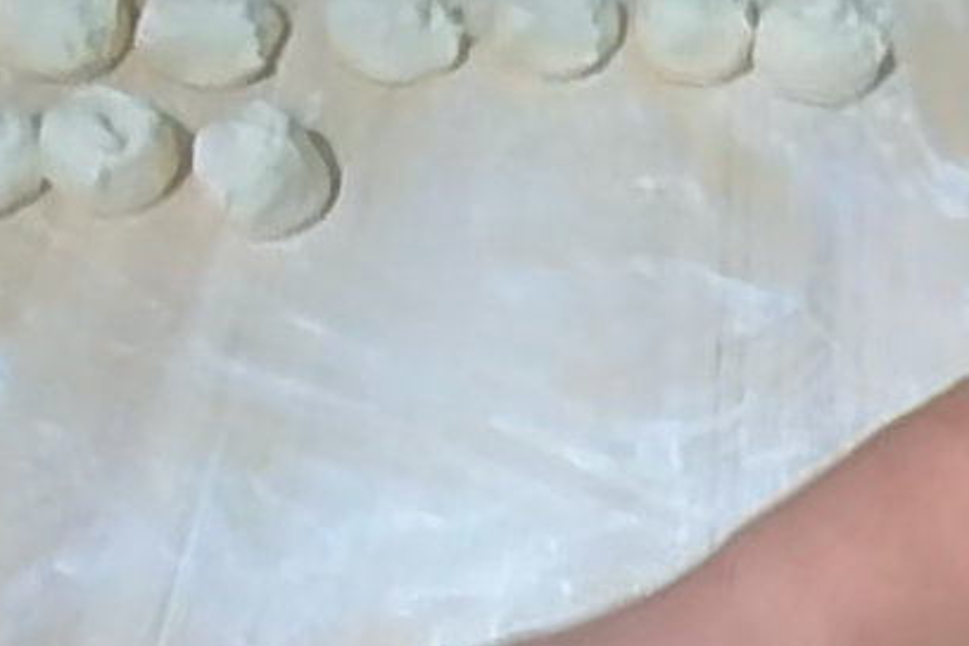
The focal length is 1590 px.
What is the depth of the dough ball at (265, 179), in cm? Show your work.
Edge pixels: (233, 110), (303, 230)
True size ≈ 5.2 cm
Size in the image = √((303 − 233)² + (230 − 110)²) = 139 px
Distance from the camera = focal length × true size ÷ size in the image = 1590 × 5.2 ÷ 139 = 59.5 cm
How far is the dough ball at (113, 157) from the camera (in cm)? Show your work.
Edge pixels: (38, 149), (188, 149)
True size ≈ 5.7 cm
Size in the image = 188 − 38 = 150 px
Distance from the camera = focal length × true size ÷ size in the image = 1590 × 5.7 ÷ 150 = 60.4 cm
